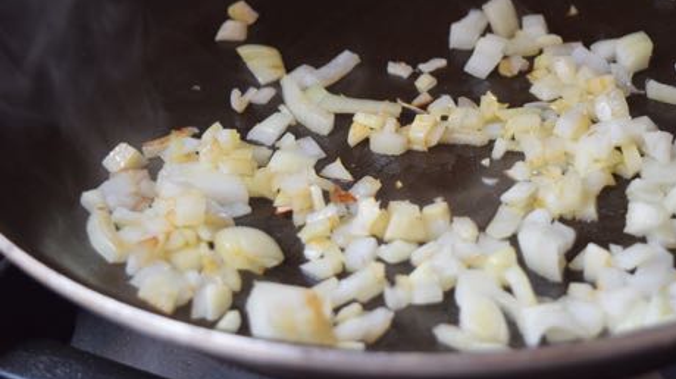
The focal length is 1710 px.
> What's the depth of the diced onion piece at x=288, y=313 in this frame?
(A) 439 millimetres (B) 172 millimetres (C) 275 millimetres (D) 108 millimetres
(A)
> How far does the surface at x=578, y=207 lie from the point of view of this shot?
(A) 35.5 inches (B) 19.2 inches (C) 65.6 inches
(B)
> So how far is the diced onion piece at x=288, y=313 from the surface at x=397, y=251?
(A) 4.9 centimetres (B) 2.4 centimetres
(A)
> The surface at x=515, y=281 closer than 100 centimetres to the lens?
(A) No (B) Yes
(B)
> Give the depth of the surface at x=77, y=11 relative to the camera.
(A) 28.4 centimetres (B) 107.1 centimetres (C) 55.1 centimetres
(C)
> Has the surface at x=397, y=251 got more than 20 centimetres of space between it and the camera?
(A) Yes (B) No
(A)
